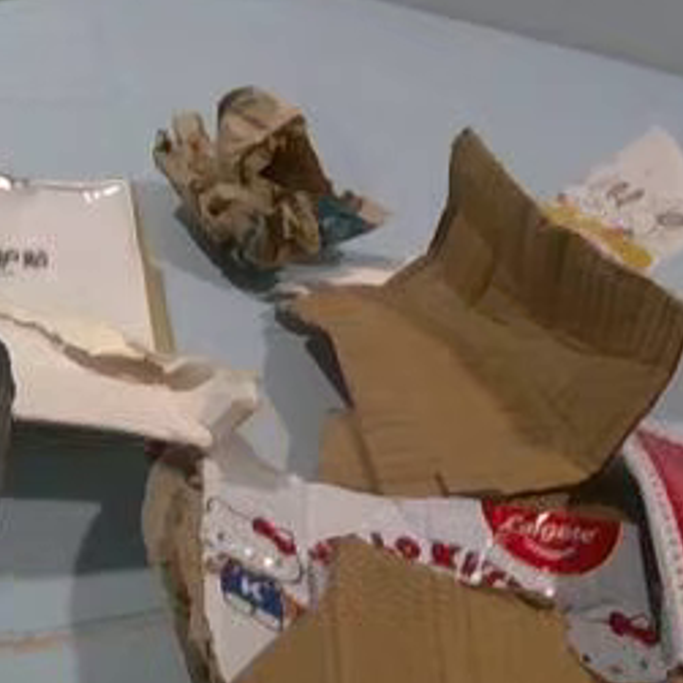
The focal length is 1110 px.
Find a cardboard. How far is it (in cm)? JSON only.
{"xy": [507, 360], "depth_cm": 31.2}
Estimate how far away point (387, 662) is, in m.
0.212
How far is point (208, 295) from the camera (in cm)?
37.0
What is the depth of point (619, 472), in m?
0.278
